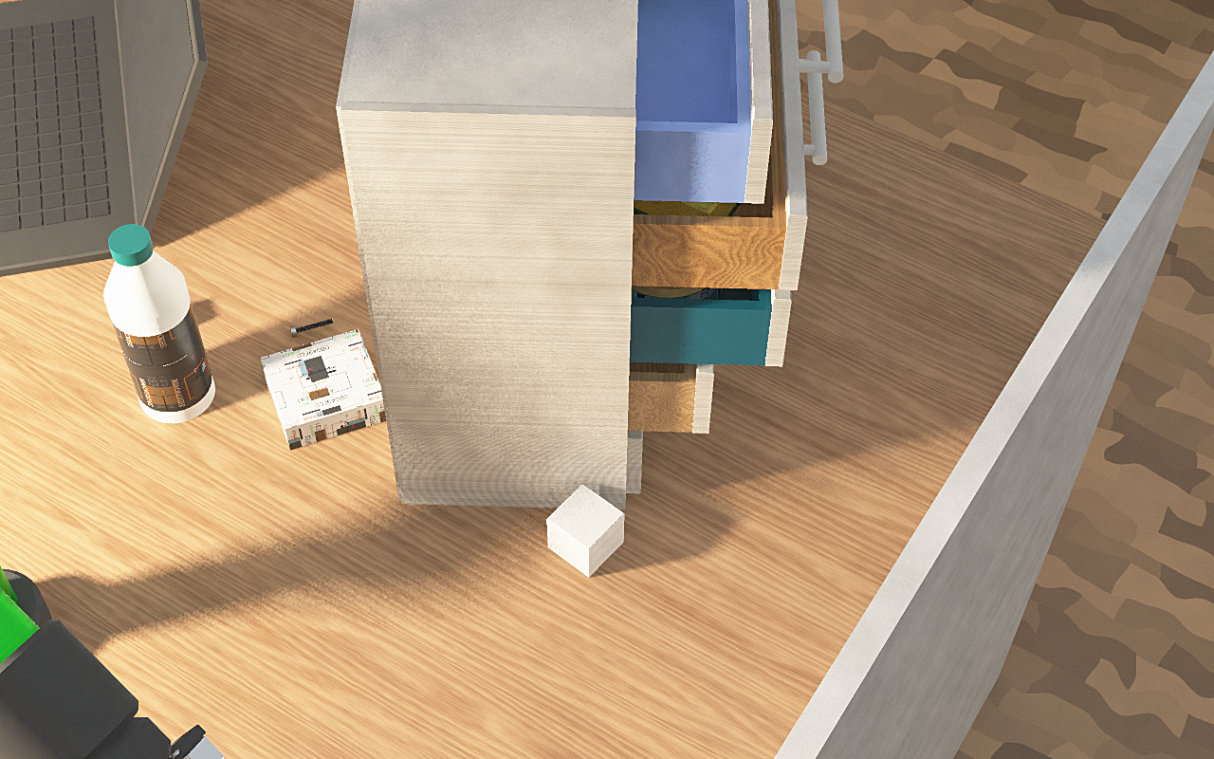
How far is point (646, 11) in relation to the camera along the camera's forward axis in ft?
3.93

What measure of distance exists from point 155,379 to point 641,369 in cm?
37.8

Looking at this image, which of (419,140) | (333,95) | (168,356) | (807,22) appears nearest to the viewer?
(419,140)

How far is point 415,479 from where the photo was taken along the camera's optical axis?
4.364 feet

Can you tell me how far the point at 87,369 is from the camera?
1.44 m

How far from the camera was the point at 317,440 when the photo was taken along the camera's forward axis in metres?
1.39

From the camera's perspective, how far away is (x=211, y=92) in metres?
1.63

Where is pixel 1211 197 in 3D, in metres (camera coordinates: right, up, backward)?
(0.923, 0.277, -2.673)

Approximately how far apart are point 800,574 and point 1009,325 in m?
0.31

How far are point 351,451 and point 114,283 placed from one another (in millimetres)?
226

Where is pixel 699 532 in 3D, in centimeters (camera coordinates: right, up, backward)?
(7.1, -11.8, -134.3)

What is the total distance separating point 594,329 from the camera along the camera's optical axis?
1180 mm

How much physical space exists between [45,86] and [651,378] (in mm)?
717

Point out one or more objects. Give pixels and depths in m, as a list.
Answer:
- box (324,389): 1.386 m
- bolt (309,326): 1.456 m

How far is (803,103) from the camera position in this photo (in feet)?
5.34

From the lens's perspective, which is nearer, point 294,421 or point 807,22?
point 294,421

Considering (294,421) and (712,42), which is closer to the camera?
(712,42)

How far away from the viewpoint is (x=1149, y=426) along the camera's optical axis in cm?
241.1
